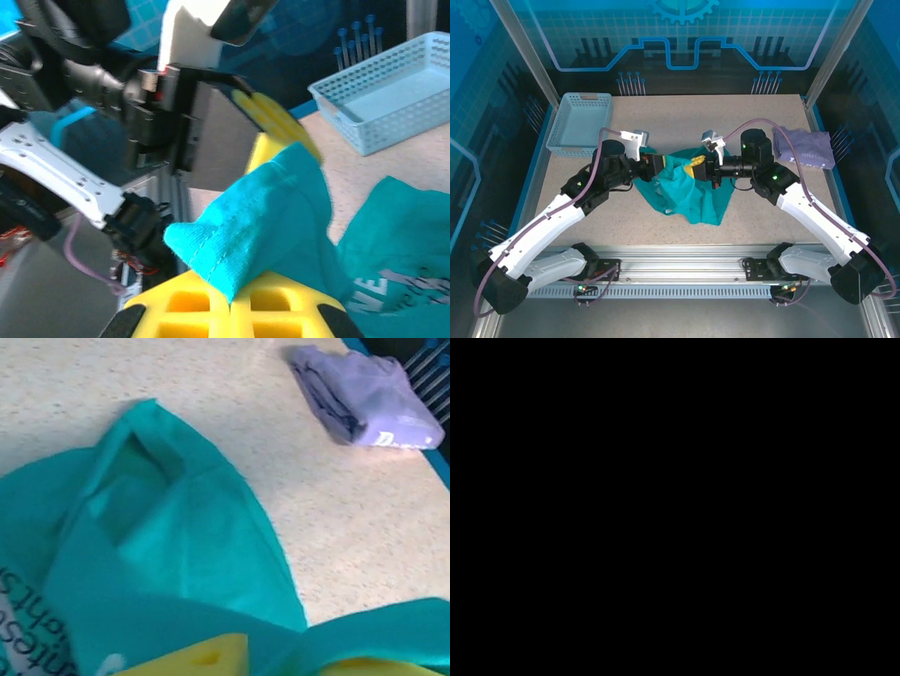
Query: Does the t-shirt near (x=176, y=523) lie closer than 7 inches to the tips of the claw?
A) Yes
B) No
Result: B
